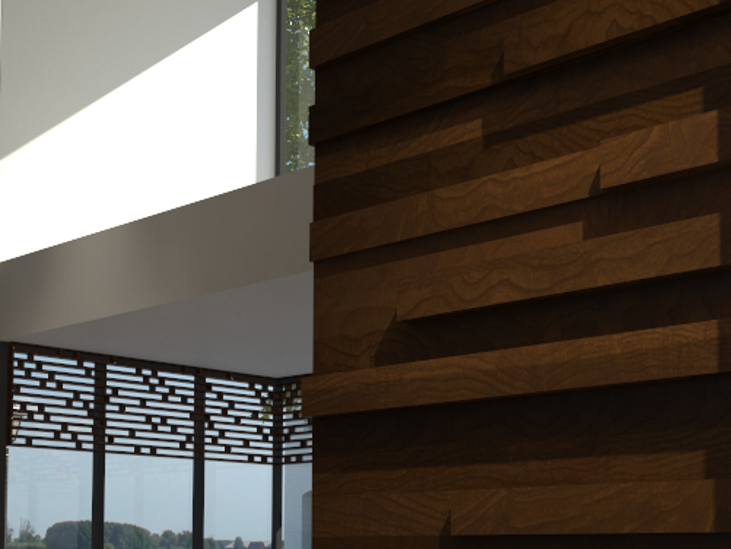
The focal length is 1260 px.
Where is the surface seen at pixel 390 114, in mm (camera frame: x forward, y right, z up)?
(1459, 29, 175)

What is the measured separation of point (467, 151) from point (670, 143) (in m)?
0.26

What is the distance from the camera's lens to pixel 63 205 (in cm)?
854

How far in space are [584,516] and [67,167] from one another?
25.6 ft

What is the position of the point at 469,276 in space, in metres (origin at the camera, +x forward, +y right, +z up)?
(1.32, 0.11, 0.00)

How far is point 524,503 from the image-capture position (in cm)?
123

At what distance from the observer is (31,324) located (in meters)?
7.72

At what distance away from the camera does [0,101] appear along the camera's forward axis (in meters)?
8.35

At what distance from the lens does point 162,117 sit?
9.26m

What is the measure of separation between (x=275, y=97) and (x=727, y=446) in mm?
9148

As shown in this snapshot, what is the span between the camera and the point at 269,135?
9967mm

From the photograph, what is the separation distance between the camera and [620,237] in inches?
47.0

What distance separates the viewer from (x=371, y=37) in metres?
1.50

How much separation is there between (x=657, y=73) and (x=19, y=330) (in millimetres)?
7021

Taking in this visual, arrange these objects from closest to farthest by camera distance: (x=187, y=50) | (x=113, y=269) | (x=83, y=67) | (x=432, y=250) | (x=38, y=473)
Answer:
(x=432, y=250) → (x=113, y=269) → (x=38, y=473) → (x=83, y=67) → (x=187, y=50)

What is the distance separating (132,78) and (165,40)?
45 centimetres

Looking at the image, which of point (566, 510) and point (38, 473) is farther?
point (38, 473)

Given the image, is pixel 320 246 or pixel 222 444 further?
pixel 222 444

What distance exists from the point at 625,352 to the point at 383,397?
31cm

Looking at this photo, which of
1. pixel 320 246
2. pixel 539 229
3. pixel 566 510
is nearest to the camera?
pixel 566 510

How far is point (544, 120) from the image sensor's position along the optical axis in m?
1.31

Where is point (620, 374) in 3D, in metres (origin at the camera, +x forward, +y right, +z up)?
(1.17, 0.24, -0.09)

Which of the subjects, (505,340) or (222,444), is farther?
(222,444)
